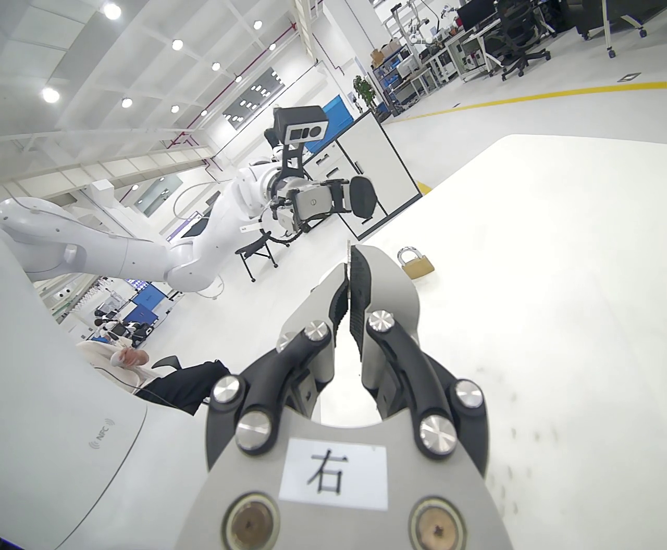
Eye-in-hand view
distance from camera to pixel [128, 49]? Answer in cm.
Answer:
311.3 centimeters from the camera.
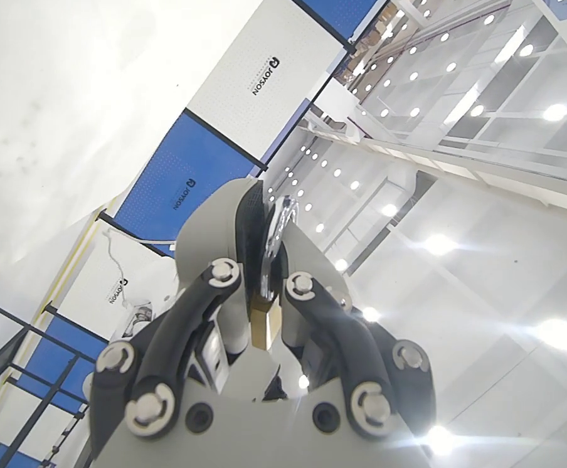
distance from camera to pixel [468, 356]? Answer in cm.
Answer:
482.7 centimeters from the camera.
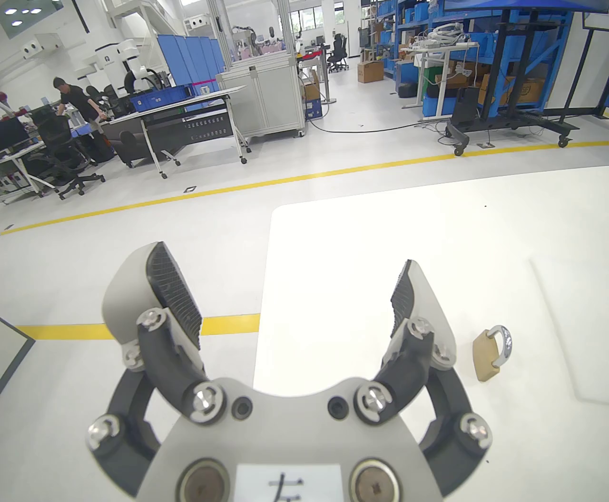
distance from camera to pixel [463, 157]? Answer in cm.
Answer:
193.5 centimeters from the camera.
